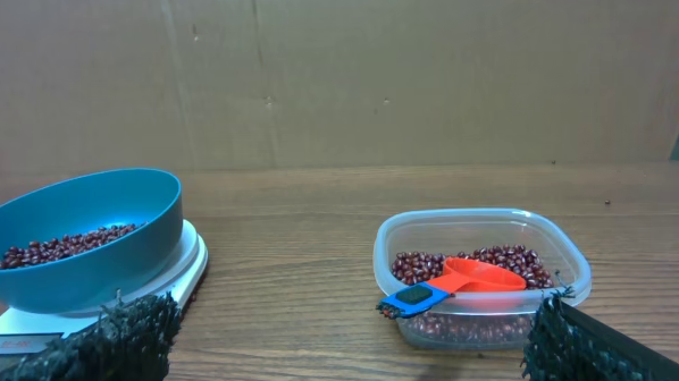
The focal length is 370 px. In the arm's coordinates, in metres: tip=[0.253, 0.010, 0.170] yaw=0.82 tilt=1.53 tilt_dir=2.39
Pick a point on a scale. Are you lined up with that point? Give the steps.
Scale: at (25, 329)
Where the gripper would land, going straight down: below the picture
Offset right in the picture ~ -0.286 m
Offset up in the picture ~ 0.146 m
Picture right, in the arm's axes = (cos(yaw), sin(yaw)) = (cos(0.82), sin(0.82)) = (0.682, 0.731)
Picture up, in the arm's axes = (-sin(yaw), cos(yaw)) = (-0.731, 0.682)
Move = offset right * picture right + offset up * picture up = -0.286 * (0.682, 0.731) + 0.146 * (-0.731, 0.682) = (-0.302, -0.109) m
Target = tip + move = (0.253, 0.010) + (-0.302, -0.109) = (-0.049, -0.099) m
Length of the move = sqrt((-0.302)**2 + (-0.109)**2) = 0.321 m
Lined up (within 0.02 m)? 0.321 >= 0.02, so no
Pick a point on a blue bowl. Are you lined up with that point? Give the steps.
Blue bowl: at (131, 195)
Where the gripper would land, going straight down: below the picture
Offset right in the picture ~ -0.254 m
Offset up in the picture ~ 0.278 m
Picture right, in the arm's axes = (cos(yaw), sin(yaw)) = (cos(0.82), sin(0.82)) = (0.682, 0.731)
Picture up, in the arm's axes = (-sin(yaw), cos(yaw)) = (-0.731, 0.682)
Move = offset right * picture right + offset up * picture up = -0.254 * (0.682, 0.731) + 0.278 * (-0.731, 0.682) = (-0.376, 0.004) m
Target = tip + move = (0.253, 0.010) + (-0.376, 0.004) = (-0.123, 0.014) m
Length of the move = sqrt((-0.376)**2 + 0.004**2) = 0.376 m
Lined up (within 0.02 m)? 0.376 >= 0.02, so no
